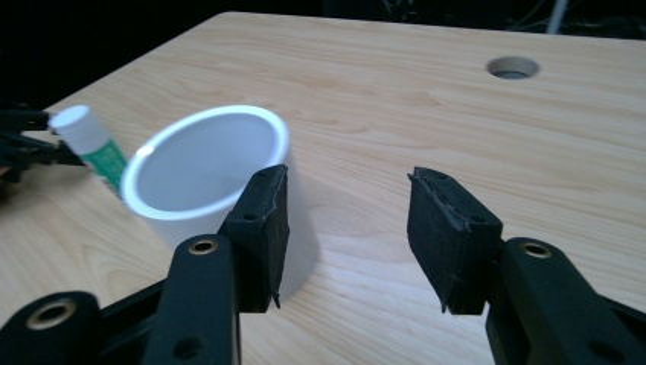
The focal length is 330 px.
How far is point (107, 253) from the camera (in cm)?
26.0
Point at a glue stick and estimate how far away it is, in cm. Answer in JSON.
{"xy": [75, 123], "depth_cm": 21.9}
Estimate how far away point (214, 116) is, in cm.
19.5
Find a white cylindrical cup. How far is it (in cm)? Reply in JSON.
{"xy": [191, 168], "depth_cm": 20.1}
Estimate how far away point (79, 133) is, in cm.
22.4
